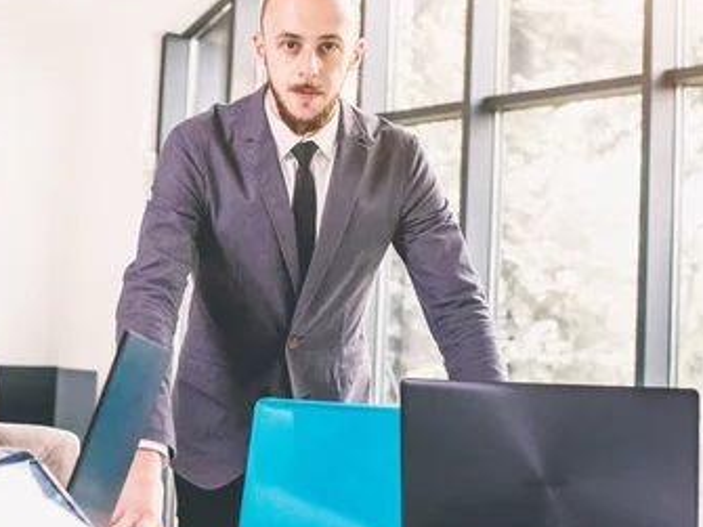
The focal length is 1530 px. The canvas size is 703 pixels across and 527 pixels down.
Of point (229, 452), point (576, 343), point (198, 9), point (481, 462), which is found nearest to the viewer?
point (481, 462)

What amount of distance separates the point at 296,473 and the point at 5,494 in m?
0.60

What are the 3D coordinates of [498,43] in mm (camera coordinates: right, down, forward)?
(561, -843, 5891)

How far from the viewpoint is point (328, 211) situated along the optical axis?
7.41 feet

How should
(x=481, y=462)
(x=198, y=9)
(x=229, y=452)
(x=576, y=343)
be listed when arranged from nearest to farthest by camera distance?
(x=481, y=462)
(x=229, y=452)
(x=576, y=343)
(x=198, y=9)

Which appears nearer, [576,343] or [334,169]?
[334,169]

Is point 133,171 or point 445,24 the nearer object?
point 445,24

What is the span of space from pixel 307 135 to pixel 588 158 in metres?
3.33

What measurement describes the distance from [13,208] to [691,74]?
178 inches

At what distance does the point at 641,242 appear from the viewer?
513 centimetres

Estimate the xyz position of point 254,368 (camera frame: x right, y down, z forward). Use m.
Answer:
(-0.14, 0.16, 2.27)

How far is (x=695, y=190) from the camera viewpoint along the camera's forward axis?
5.10 metres

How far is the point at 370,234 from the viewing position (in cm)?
230

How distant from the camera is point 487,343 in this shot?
2.26 m

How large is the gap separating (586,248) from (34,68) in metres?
4.17

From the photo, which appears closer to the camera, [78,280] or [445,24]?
[445,24]

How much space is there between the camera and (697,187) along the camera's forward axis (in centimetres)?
510

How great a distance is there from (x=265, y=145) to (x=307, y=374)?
1.14ft

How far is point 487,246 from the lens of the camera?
19.0 feet

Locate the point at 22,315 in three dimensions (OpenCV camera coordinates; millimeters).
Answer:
(-1840, 293, 8467)

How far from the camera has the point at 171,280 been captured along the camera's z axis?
2103mm

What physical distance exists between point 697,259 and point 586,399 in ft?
11.5

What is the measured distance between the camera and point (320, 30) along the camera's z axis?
207 centimetres
